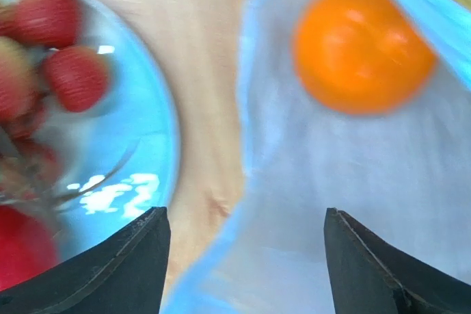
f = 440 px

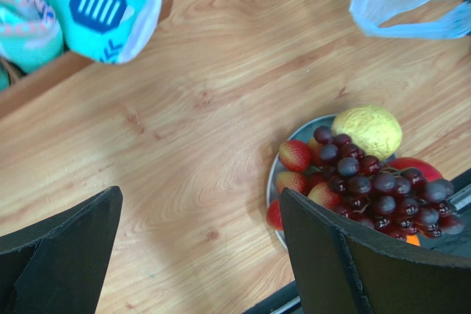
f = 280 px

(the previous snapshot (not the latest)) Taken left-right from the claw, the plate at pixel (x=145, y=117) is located 6.6cm left.
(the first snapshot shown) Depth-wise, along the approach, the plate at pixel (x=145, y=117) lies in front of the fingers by 12.3cm.
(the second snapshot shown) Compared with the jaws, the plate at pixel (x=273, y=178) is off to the right.
